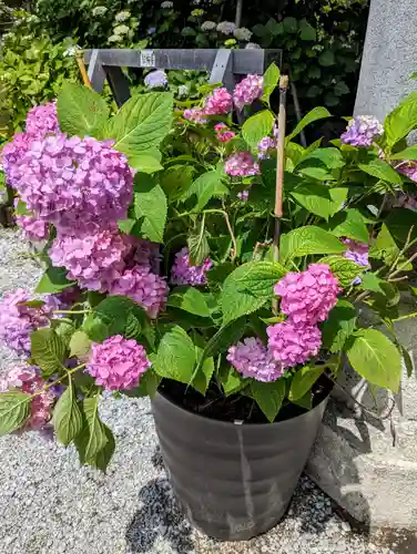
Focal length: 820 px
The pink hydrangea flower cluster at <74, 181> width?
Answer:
17 centimeters
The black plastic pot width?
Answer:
30 centimeters
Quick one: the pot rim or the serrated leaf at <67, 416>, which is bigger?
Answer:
the pot rim
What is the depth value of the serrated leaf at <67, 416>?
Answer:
140 centimeters
